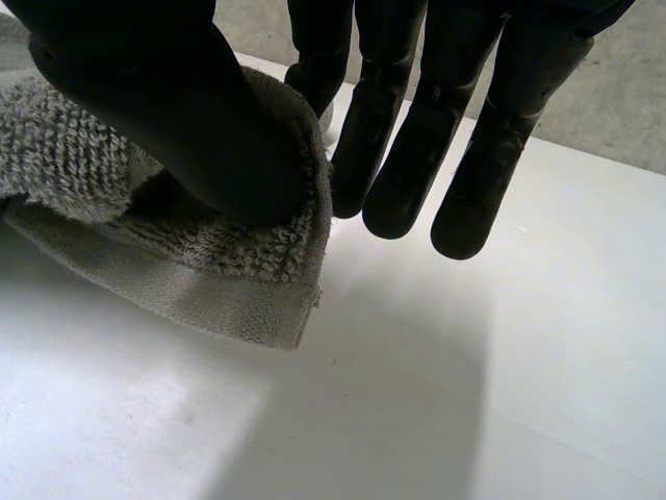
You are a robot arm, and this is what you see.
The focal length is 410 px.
From the spot at pixel 654,103, how far is the spot at pixel 619,44? Answer in centimetres. Format: JSON -> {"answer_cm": 9.0}
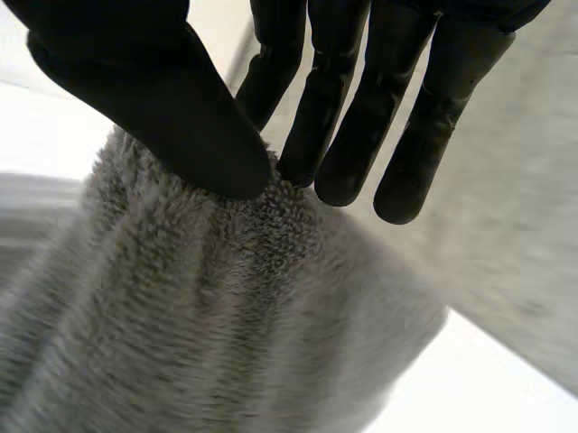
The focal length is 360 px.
From the spot at pixel 480,178, how far is the spot at pixel 567,198? Answer in centimetres. Format: JSON -> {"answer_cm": 11.5}
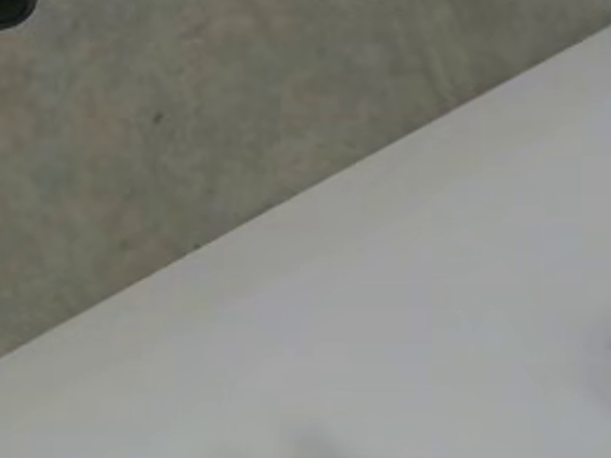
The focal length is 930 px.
From the spot at pixel 600,426, how far is the spot at pixel 222,135? Answer in centimetres. Format: JSON -> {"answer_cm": 47.0}
